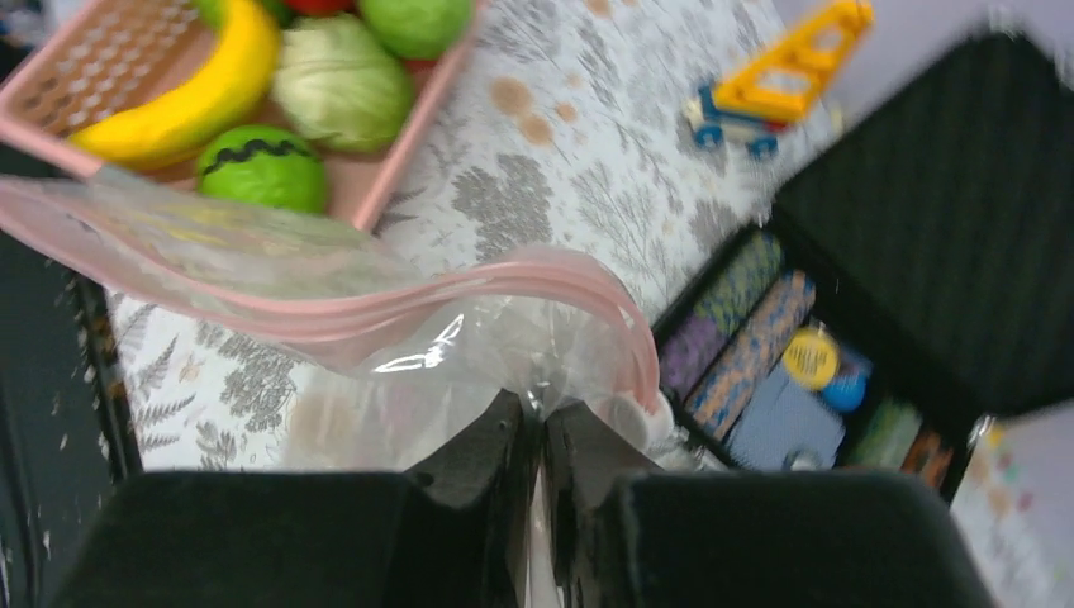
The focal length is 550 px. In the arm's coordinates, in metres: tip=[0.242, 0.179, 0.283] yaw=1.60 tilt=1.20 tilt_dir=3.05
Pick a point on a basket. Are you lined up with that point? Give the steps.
Basket: pixel (132, 44)
Where the gripper would land if lowered straight down: (435, 443)
Gap right in the image ≈ -0.226 m
Gap up in the image ≈ 0.259 m
Image right, in the arm's axes = (cos(yaw), sin(yaw)) = (cos(1.60), sin(1.60)) = (-0.029, 1.000)
Image up, in the arm's axes = (-sin(yaw), cos(yaw)) = (-1.000, -0.029)
Move = gap right × image right + gap up × image up = -0.226 × (-0.029, 1.000) + 0.259 × (-1.000, -0.029) = (-0.252, -0.234) m
New position = tip + move = (0.242, 0.179) + (-0.252, -0.234) = (-0.010, -0.055) m
Length of the move = √((-0.252)² + (-0.234)²) = 0.344 m
Lined up (within 0.02 m)? 0.344 ≥ 0.02, so no
